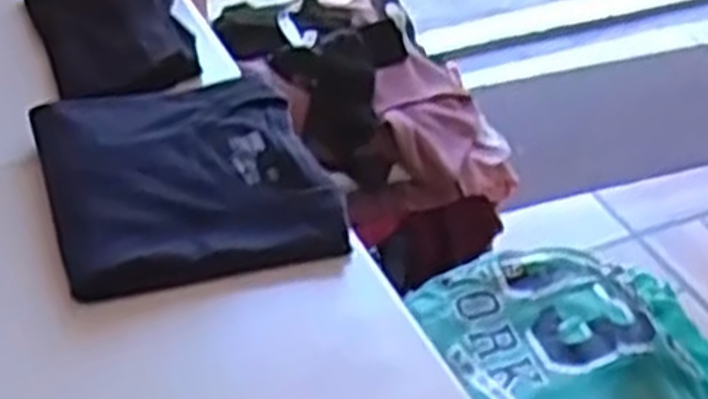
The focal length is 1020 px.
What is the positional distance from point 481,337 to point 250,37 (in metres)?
0.539

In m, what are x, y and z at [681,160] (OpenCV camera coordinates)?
(0.706, -0.083, 2.238)

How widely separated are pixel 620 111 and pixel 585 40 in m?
0.188

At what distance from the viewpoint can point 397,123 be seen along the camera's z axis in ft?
4.296

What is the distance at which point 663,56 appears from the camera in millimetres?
2461

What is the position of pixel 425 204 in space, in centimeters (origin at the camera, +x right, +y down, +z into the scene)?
(9.3, 0.7, 133.6)

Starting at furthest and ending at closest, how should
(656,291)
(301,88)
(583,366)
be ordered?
(301,88), (656,291), (583,366)

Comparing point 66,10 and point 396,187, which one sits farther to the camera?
point 396,187

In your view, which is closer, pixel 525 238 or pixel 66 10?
pixel 66 10

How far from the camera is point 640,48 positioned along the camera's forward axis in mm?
2343

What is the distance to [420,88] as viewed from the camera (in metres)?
1.377

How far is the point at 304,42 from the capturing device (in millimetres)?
1313

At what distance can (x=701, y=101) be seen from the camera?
7.752 ft

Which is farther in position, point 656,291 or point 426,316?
point 656,291

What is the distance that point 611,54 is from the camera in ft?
7.785

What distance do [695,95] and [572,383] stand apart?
1.585m

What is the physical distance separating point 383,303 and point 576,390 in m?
0.270

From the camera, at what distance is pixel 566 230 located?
6.603 feet

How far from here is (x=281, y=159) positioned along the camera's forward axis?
0.854m

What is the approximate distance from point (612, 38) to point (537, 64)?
0.211 m

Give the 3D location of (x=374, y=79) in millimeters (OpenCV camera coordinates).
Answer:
(26, -156, 1333)

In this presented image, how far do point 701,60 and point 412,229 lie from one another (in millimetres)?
1373

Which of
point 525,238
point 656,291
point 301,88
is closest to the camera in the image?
point 656,291
